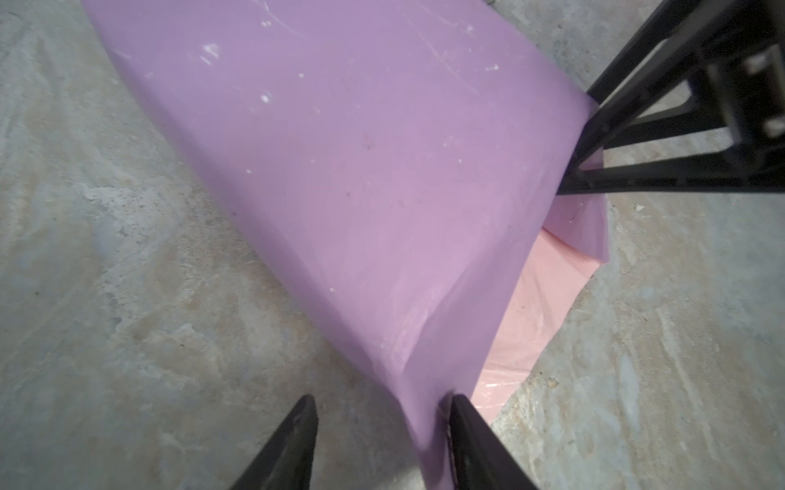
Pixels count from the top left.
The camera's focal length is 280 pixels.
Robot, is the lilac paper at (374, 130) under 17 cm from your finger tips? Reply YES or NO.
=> YES.
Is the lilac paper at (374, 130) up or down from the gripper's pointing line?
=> Up.
